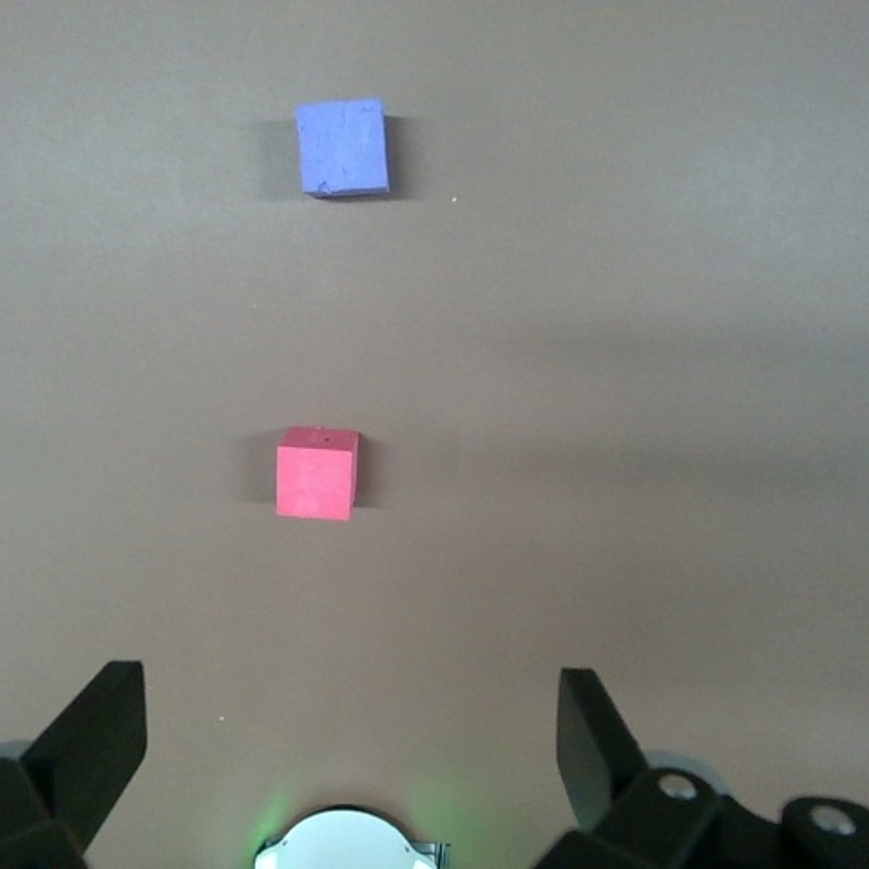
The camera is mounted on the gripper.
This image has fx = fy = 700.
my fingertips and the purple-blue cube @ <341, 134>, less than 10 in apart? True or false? False
